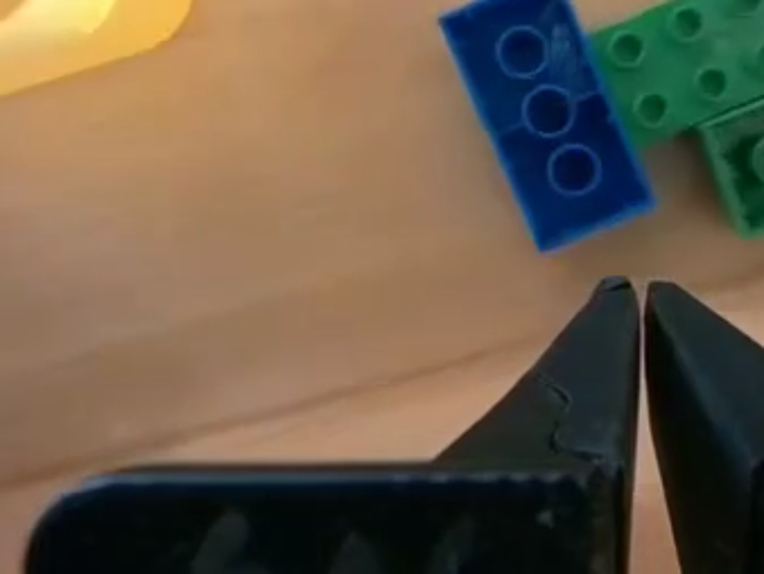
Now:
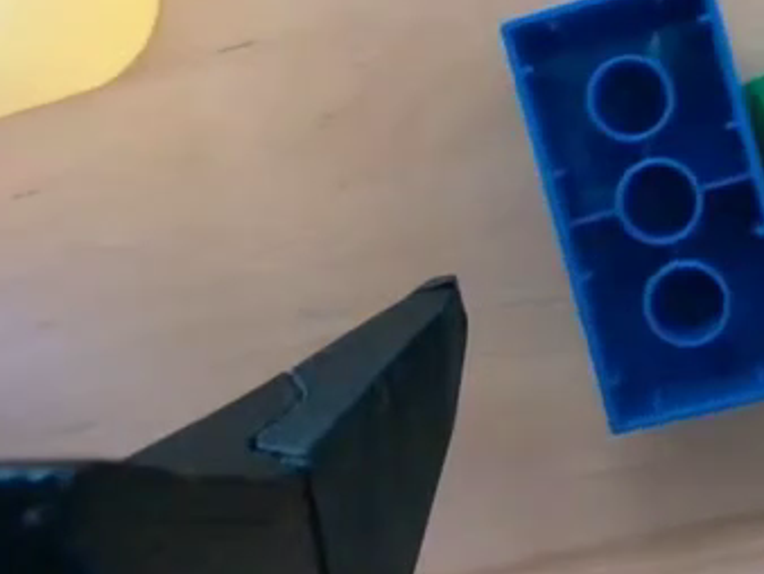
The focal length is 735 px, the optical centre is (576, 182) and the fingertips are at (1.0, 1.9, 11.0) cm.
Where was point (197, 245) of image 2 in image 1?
[226, 158]
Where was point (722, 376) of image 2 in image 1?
[601, 209]
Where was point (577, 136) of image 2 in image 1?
[493, 78]
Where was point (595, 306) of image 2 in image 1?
[520, 181]
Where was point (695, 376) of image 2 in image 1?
[584, 211]
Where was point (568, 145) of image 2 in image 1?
[488, 85]
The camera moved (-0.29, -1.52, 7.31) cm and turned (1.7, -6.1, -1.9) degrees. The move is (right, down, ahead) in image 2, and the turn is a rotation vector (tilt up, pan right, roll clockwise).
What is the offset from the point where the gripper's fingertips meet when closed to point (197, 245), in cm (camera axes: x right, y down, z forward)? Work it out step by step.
Match in image 1: (226, 158)
Lens distortion: small
With the camera's turn undone = (226, 158) rotated by (-1.7, 6.1, 1.9) degrees = (318, 171)
Disparity in x = 318 - 197 = 121 px
Pixels from centre = 318 - 576 = -258 px
Depth = (focal length × move right - pixels from centre × move ahead) / disparity = (735 × (-0.29) - (-258) × 7.31) / 121 = (-213.15 - (-1885.98)) / 121 = 1672.83 / 121 = 13.8 cm
Right of the camera = (x - centre x) × depth / focal length = (197 - 576) × 13.8 / 735 = -7.1 cm
Down from the camera = (y - centre y) × depth / focal length = (245 - 182) × 13.8 / 735 = 1.2 cm
From the fingertips = (right, down, depth) - fingertips = (-7.1, 1.2, 13.8) - (1.0, 1.9, 11.0) = (-8.1, -0.7, 2.8) cm
Between the fingers? no
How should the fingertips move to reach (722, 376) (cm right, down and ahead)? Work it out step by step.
Match in image 1: (601, 209)
Lens distortion: small
With the camera's turn undone = (601, 209) rotated by (-1.7, 6.1, 1.9) degrees = (679, 233)
Disparity in y = 233 - 376 = -143 px
Pixels from centre = 233 - 182 = 51 px
Depth = (focal length × move down - pixels from centre × move ahead) / disparity = (735 × (-1.52) - 51 × 7.31) / (-143) = (-1117.2 - 372.81) / (-143) = -1490.01 / (-143) = 10.4 cm
Right of the camera = (x - centre x) × depth / focal length = (722 - 576) × 10.4 / 735 = 2.1 cm
Down from the camera = (y - centre y) × depth / focal length = (376 - 182) × 10.4 / 735 = 2.7 cm
From the fingertips = (right, down, depth) - fingertips = (2.1, 2.7, 10.4) - (1.0, 1.9, 11.0) = (1.1, 0.8, -0.6) cm
Between the fingers? yes
